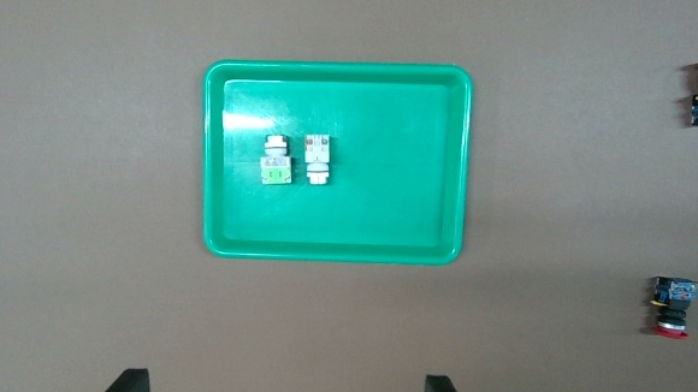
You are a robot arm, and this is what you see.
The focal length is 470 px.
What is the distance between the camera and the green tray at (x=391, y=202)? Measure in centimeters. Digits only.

62.5

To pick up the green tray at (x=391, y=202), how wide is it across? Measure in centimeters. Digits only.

33.8

